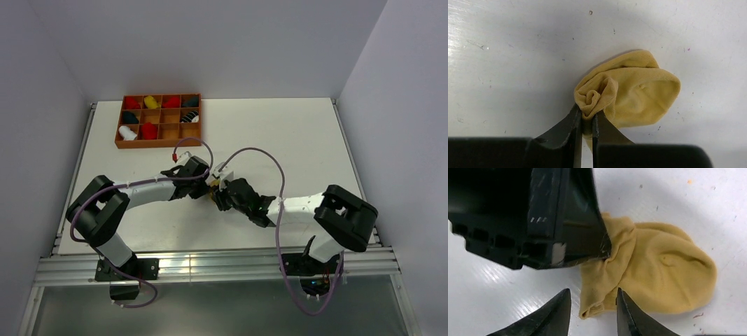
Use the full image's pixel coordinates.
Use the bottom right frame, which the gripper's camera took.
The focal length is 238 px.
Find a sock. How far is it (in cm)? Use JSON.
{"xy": [663, 271], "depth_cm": 18.7}
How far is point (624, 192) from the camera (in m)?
0.216
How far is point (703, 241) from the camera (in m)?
0.201
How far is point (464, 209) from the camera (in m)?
0.095
